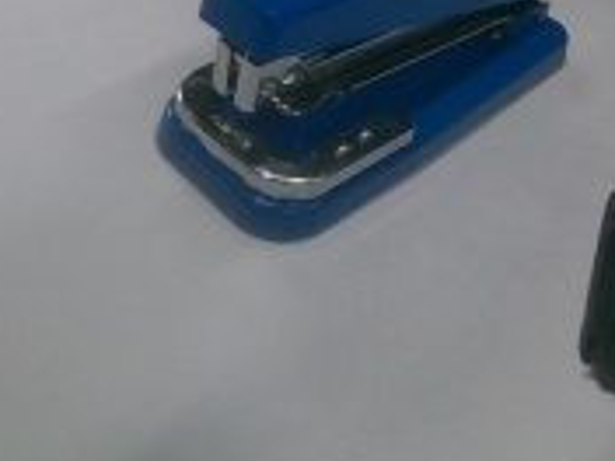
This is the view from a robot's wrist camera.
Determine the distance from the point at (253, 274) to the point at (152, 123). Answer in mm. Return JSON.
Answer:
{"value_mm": 60}
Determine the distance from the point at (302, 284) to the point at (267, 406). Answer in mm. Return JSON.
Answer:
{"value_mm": 34}
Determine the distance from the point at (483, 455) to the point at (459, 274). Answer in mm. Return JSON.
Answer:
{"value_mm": 47}
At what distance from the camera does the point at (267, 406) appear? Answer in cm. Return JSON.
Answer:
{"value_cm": 16.4}
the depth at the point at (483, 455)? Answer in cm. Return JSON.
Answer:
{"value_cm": 16.6}
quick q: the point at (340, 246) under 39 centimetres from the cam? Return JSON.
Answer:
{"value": true}
